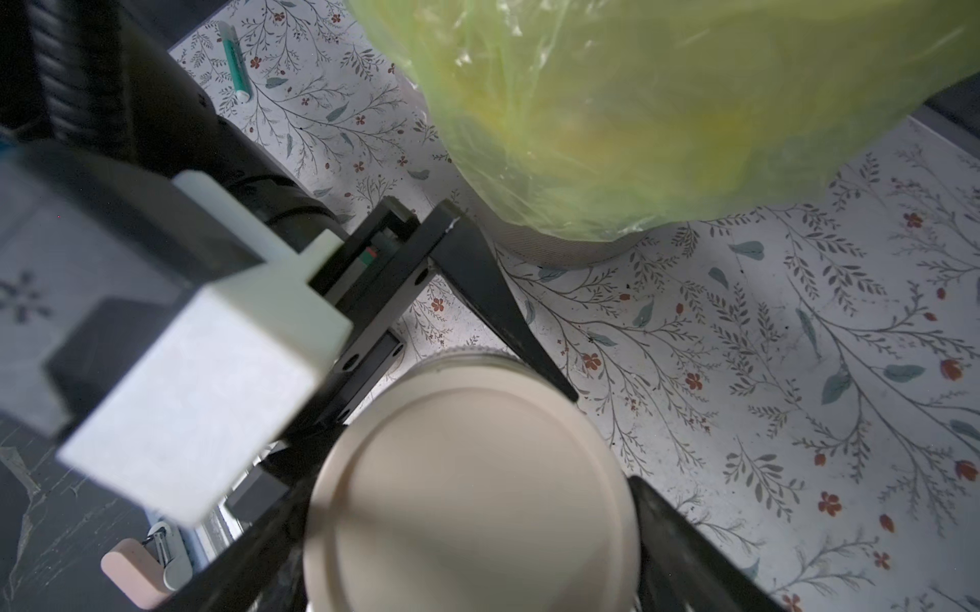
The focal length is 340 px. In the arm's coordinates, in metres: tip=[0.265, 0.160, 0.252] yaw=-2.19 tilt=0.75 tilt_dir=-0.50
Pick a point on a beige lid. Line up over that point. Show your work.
Beige lid: at (471, 506)
Spot straight below the gripper: (477, 496)
Gap right in the picture ≈ 0.000 m
Gap up in the picture ≈ 0.000 m
Picture right, in the arm's axes = (cos(yaw), sin(yaw)) = (cos(-2.19), sin(-2.19)) = (-0.580, -0.814)
Picture up, in the arm's axes = (-sin(yaw), cos(yaw)) = (0.814, -0.580)
Move = gap right * picture right + gap up * picture up = 0.000 * (-0.580, -0.814) + 0.000 * (0.814, -0.580) = (0.000, 0.000) m
Target = tip + move = (0.265, 0.160) + (0.000, 0.000) = (0.265, 0.160) m
Distance to move = sqrt(0.000^2 + 0.000^2) = 0.000 m
Lined up already (within 0.02 m)? 0.000 < 0.02, so yes
